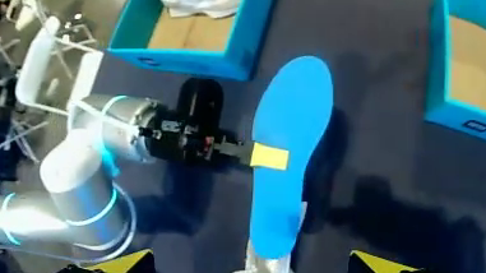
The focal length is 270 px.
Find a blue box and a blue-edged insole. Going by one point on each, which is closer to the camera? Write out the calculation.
Blue box: at (232, 64), depth ≈ 52.5 cm
Blue-edged insole: at (292, 115), depth ≈ 30.9 cm
Compare the depths: 30.9 < 52.5
Closer: blue-edged insole
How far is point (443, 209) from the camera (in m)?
0.46
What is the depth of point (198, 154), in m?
0.32
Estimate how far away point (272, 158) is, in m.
0.30
